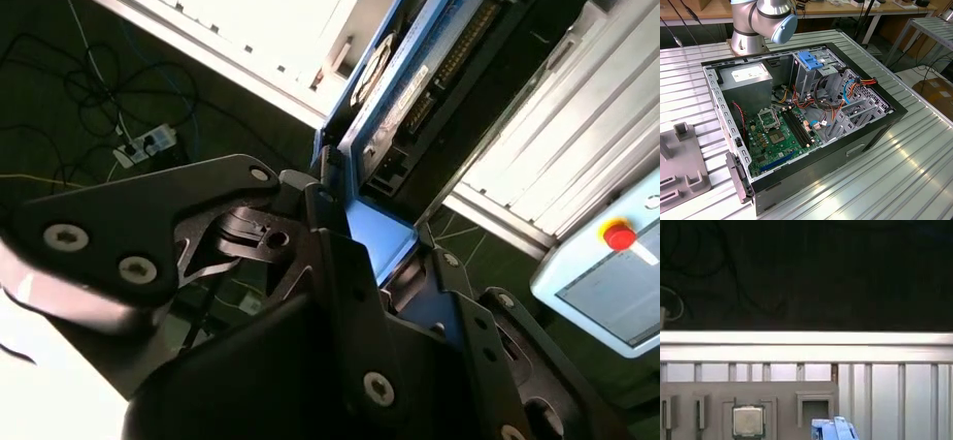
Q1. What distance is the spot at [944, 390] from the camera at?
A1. The depth is 476 mm.

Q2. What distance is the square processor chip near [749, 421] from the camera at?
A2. The depth is 449 mm.

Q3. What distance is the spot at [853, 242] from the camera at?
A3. The depth is 1328 mm.

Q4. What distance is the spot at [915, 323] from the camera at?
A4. The depth is 1313 mm.

